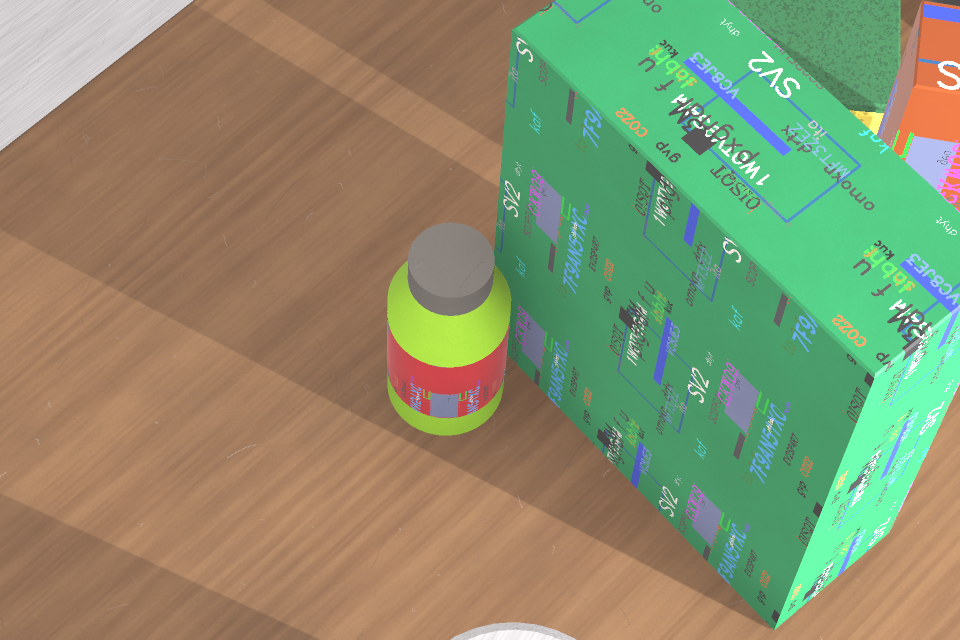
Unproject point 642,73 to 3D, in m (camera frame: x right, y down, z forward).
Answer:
(0.050, -0.076, 0.723)

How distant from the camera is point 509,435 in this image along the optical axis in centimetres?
88.6

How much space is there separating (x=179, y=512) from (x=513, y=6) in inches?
10.36

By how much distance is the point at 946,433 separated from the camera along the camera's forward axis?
89.2 centimetres

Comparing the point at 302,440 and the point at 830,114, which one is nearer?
the point at 830,114

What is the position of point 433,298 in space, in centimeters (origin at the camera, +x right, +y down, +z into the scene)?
(-1.6, -0.7, 80.9)

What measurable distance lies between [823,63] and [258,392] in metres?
0.26

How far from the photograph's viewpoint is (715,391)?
76.9 centimetres

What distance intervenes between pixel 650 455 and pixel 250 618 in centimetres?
15.5

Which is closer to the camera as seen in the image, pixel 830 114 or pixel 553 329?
pixel 830 114

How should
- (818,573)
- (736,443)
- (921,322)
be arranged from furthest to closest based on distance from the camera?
(818,573)
(736,443)
(921,322)

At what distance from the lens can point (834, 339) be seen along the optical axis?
0.68 m

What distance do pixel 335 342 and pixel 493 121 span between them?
4.70 inches

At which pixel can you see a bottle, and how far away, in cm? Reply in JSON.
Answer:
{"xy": [447, 331], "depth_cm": 82.2}

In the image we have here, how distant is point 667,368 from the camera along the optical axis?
2.587ft

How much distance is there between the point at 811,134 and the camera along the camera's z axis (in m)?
0.71

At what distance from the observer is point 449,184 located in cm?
93.8

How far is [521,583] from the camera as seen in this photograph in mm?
857
